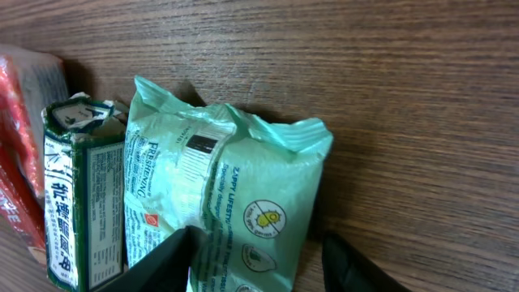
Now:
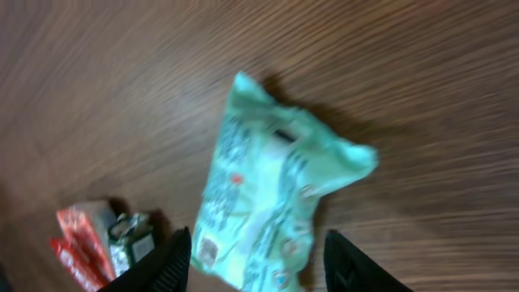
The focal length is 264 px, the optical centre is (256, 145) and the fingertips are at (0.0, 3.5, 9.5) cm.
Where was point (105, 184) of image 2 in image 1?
[60, 31]
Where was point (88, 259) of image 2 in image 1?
[1, 143]
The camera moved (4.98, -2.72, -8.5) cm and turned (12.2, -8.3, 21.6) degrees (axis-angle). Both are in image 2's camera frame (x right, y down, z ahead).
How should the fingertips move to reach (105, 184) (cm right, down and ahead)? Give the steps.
In image 1: (60, 31)
Lens distortion: small
With the camera's turn undone = (60, 31) rotated by (-12.2, 8.3, -21.6) degrees = (105, 161)
Disparity in y = 161 − 184 = -23 px
Pixels from centre = 161 − 145 = 16 px
Depth = (focal length × move down − pixels from centre × move ahead) ÷ disparity = (264 × (-2.72) − 16 × (-8.5)) ÷ (-23) = (-718.08 − (-136)) ÷ (-23) = -582.08 ÷ (-23) = 25.3 cm
Right of the camera ≈ -14.7 cm
Down from the camera ≈ 3.8 cm
Offset = (right, down, depth) − fingertips = (-14.7, 3.8, 25.3) − (0.0, 3.5, 9.5) = (-14.7, 0.3, 15.8) cm
Would the fingertips close on that exact spot? no
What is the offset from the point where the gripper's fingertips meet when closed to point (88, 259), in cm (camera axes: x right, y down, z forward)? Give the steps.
In image 1: (1, 143)
Lens distortion: small
With the camera's turn undone = (1, 143) rotated by (-12.2, 8.3, -21.6) degrees = (80, 278)
Disparity in y = 278 − 259 = 19 px
Pixels from centre = 278 − 145 = 133 px
Depth = (focal length × move down − pixels from centre × move ahead) ÷ disparity = (264 × (-2.72) − 133 × (-8.5)) ÷ 19 = (-718.08 − (-1130.5)) ÷ 19 = 412.42 ÷ 19 = 21.7 cm
Right of the camera ≈ -14.0 cm
Down from the camera ≈ 9.6 cm
Offset = (right, down, depth) − fingertips = (-14.0, 9.6, 21.7) − (0.0, 3.5, 9.5) = (-14.0, 6.1, 12.2) cm
Would the fingertips close on that exact spot? no
